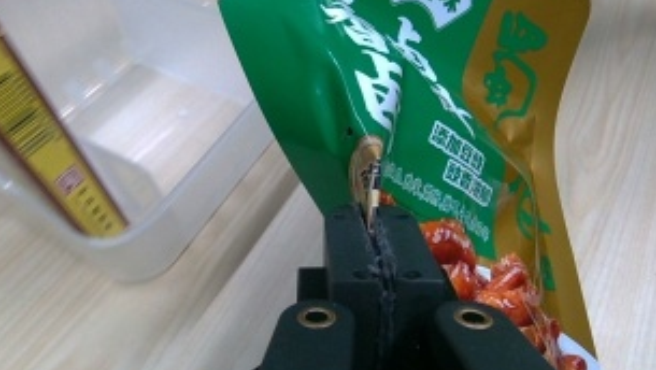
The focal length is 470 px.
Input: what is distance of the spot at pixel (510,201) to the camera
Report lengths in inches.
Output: 6.5
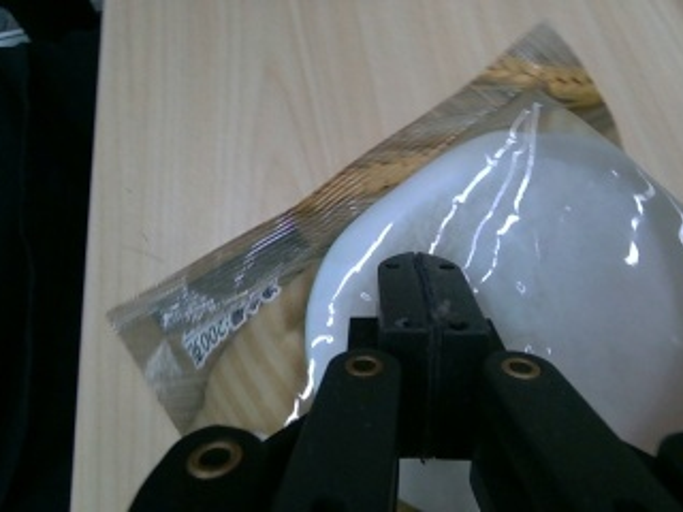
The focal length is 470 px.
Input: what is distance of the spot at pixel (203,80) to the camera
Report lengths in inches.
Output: 7.1
